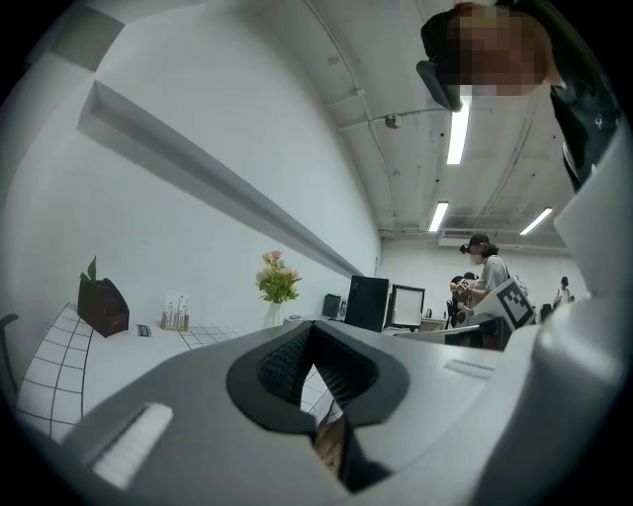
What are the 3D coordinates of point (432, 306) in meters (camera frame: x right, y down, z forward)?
(3.313, 1.617, 3.401)

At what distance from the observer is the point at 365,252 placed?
9.151 feet

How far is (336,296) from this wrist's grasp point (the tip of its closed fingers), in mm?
1716

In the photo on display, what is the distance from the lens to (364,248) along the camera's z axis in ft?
8.863

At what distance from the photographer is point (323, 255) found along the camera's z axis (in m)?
1.696

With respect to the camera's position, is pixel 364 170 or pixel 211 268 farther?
pixel 364 170

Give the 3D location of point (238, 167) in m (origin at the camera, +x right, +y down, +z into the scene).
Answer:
(-0.372, -0.404, 0.634)

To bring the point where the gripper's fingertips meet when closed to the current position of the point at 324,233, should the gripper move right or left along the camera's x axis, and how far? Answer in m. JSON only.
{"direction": "right", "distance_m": 0.088}

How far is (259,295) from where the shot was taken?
956mm

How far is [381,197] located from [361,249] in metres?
1.314

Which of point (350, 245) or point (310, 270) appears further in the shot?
point (350, 245)

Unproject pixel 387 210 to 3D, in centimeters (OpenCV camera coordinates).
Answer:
(170.6, -93.2, 325.0)

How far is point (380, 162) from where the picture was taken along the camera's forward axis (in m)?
2.127

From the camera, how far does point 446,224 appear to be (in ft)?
10.743

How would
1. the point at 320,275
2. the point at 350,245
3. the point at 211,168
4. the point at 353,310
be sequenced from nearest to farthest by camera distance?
the point at 211,168 < the point at 353,310 < the point at 320,275 < the point at 350,245

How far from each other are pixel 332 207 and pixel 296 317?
3.718 feet

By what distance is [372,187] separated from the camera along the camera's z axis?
2.695m

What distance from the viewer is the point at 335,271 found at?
1.992 m

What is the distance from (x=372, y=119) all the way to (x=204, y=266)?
7.193 feet

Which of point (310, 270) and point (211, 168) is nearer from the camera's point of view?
point (211, 168)

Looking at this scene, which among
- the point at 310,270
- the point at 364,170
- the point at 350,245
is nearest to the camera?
the point at 310,270

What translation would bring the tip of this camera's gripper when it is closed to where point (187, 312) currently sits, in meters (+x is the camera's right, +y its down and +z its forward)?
(-0.507, 0.196, 0.345)

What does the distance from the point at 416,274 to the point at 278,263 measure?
464.0 centimetres

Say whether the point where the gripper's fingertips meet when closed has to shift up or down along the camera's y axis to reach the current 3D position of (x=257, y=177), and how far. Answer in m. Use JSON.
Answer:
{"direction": "up", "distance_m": 0.445}

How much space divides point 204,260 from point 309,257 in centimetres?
94.2

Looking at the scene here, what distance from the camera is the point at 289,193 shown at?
0.958 metres

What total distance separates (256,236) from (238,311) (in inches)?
19.14
